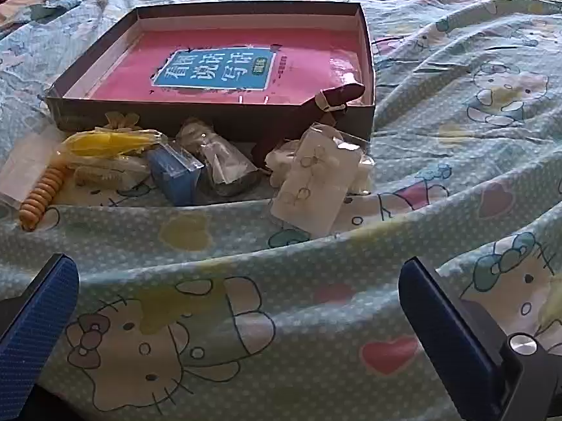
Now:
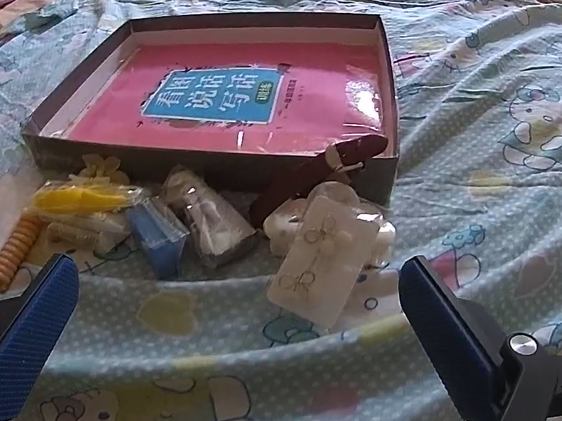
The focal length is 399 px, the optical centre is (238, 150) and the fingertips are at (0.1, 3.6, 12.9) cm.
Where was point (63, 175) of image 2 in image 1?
[87, 129]
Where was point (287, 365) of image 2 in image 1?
[291, 261]
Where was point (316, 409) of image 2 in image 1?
[317, 301]
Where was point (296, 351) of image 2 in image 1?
[298, 249]
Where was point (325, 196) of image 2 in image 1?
[315, 132]
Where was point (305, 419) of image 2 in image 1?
[309, 308]
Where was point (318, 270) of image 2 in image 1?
[313, 187]
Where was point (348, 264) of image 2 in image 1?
[337, 185]
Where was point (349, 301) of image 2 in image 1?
[339, 216]
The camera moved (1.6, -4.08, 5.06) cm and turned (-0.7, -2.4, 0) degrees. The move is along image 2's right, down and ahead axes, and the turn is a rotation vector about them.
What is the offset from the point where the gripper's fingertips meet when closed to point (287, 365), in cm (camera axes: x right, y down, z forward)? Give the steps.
Match in image 1: (291, 261)
Lens distortion: too large to triangulate
Estimated depth ≈ 16.5 cm
Right of the camera ≈ 2.3 cm
Down from the camera ≈ 10.0 cm
From the fingertips = (right, down, depth) − fingertips = (2.3, 10.0, 16.5) − (0.1, 3.6, 12.9) = (2.2, 6.4, 3.6) cm
Between the fingers? no
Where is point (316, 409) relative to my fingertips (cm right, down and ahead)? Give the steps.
Match in image 1: (317, 301)
Lens distortion: too large to triangulate
Estimated depth ≈ 15.7 cm
Right of the camera ≈ 3.7 cm
Down from the camera ≈ 12.3 cm
From the fingertips = (right, down, depth) − fingertips = (3.7, 12.3, 15.7) − (0.1, 3.6, 12.9) = (3.6, 8.7, 2.8) cm
Between the fingers? no
